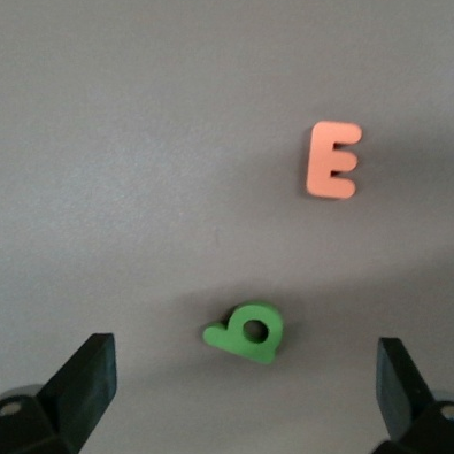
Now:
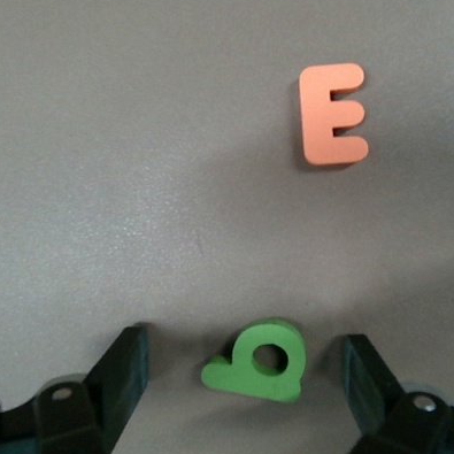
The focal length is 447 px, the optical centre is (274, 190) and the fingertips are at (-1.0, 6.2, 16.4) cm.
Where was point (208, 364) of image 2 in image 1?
[209, 327]
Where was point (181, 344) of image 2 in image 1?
[191, 309]
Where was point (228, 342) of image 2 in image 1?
[227, 313]
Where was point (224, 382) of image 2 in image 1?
[219, 341]
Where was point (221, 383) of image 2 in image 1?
[216, 342]
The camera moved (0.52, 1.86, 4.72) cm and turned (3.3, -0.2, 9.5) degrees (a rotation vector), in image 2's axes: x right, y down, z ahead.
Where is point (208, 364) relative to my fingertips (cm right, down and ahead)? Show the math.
In image 1: (209, 327)
Lens distortion: small
Without the rotation = (209, 327) rotated by (-3.3, 0.2, -9.5) degrees = (235, 365)
Shift in x = 235 - 208 = 27 px
Pixels from centre = 235 - 274 = -39 px
Depth = (focal length * move right - pixels from centre * move ahead) / shift = (447 * 0.52 - (-39) * 4.72) / 27 = (232.44 - (-184.08)) / 27 = 416.52 / 27 = 15.4 cm
Right of the camera = (x - centre x) * depth / focal length = (208 - 274) * 15.4 / 447 = -2.3 cm
Down from the camera = (y - centre y) * depth / focal length = (364 - 190) * 15.4 / 447 = 6.0 cm
Offset = (right, down, depth) - fingertips = (-2.3, 6.0, 15.4) - (-1.0, 6.2, 16.4) = (-1.3, -0.2, -1.0) cm
If I closed now, would that point be between the fingertips? yes
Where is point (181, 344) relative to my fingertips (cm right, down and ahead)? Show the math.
In image 1: (191, 309)
Lens distortion: small
Without the rotation = (191, 309) rotated by (-3.3, 0.2, -9.5) degrees = (214, 349)
Shift in x = 214 - 181 = 33 px
Pixels from centre = 214 - 274 = -60 px
Depth = (focal length * move right - pixels from centre * move ahead) / shift = (447 * 0.52 - (-60) * 4.72) / 33 = (232.44 - (-283.2)) / 33 = 515.64 / 33 = 15.6 cm
Right of the camera = (x - centre x) * depth / focal length = (181 - 274) * 15.6 / 447 = -3.2 cm
Down from the camera = (y - centre y) * depth / focal length = (344 - 190) * 15.6 / 447 = 5.4 cm
Offset = (right, down, depth) - fingertips = (-3.2, 5.4, 15.6) - (-1.0, 6.2, 16.4) = (-2.2, -0.8, -0.8) cm
If I closed now, would that point be between the fingertips? maybe
